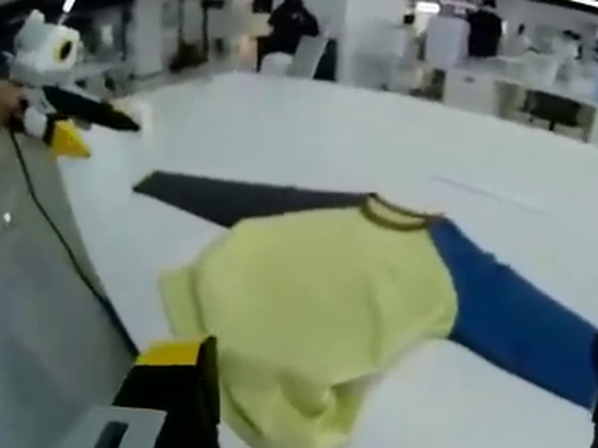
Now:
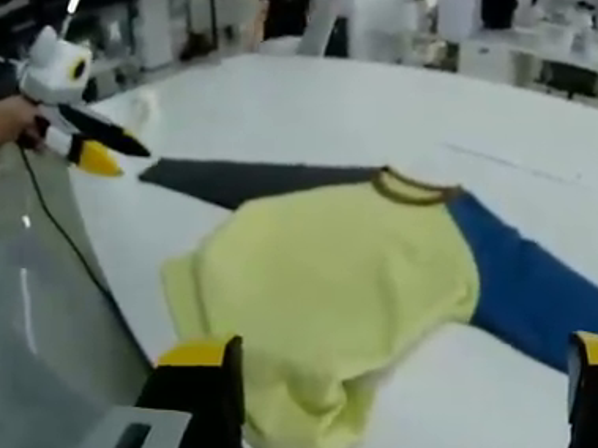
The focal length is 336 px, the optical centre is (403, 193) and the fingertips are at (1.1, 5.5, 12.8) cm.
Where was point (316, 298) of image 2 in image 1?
[307, 313]
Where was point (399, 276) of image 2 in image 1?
[384, 295]
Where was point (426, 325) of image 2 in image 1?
[409, 340]
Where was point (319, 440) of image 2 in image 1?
[312, 440]
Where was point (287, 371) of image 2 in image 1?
[283, 376]
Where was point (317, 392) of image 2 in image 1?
[310, 396]
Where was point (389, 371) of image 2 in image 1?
[376, 380]
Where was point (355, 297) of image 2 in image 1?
[344, 312]
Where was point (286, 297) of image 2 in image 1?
[279, 311]
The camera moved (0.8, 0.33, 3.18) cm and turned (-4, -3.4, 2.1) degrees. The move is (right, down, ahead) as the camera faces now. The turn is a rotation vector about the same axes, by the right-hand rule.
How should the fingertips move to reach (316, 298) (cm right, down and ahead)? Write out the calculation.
Same point in image 1: (307, 313)
Lens distortion: too large to triangulate
Depth ≈ 30.5 cm
Right of the camera ≈ -8.4 cm
Down from the camera ≈ 10.2 cm
Offset = (right, down, depth) − fingertips = (-8.4, 10.2, 30.5) − (1.1, 5.5, 12.8) = (-9.5, 4.7, 17.7) cm
Would closing now pinch that exact spot? no
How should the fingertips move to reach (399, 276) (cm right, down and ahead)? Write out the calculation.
Same point in image 1: (384, 295)
Lens distortion: small
Corrected for the turn = (384, 295) rotated by (4, 3.4, -2.1) degrees = (407, 270)
Disparity in x = 407 − 399 = 8 px, too small to triangulate
Depth ≈ 33.3 cm
Right of the camera ≈ -0.4 cm
Down from the camera ≈ 8.4 cm
Offset = (right, down, depth) − fingertips = (-0.4, 8.4, 33.3) − (1.1, 5.5, 12.8) = (-1.5, 2.9, 20.5) cm
Would closing now pinch that exact spot? no
